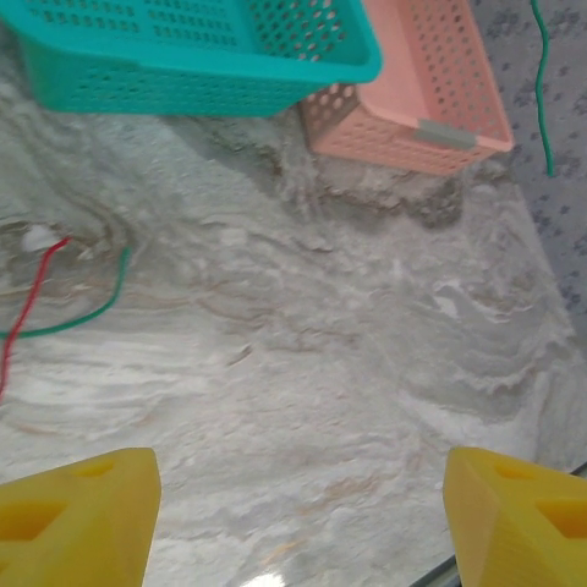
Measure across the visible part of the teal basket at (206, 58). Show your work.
True size ≈ 23.8 cm
Edge pixels: (23, 58), (379, 58)
Apparent size = 379 - 23 = 356 px
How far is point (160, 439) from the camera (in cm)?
29.4
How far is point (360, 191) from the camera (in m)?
0.461
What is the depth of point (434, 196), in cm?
52.5
